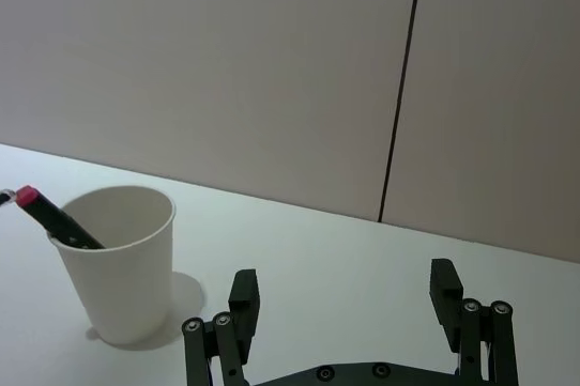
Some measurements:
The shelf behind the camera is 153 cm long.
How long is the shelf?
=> 153 cm
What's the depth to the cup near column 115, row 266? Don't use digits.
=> thirty centimetres
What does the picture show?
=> A robot gripper is open over a white surface, with a pale cup holding a dark, red-tipped pen-like object at the left.
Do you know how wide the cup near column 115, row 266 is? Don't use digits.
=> eight centimetres
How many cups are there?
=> There is one cup.
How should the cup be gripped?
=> Gently by its sides, keeping it upright.
